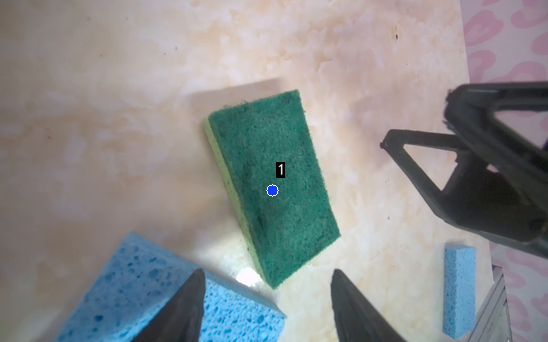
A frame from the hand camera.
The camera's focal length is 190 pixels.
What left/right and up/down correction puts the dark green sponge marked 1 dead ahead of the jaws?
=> Move 0.5 cm to the right and 2.0 cm up to align with the dark green sponge marked 1.
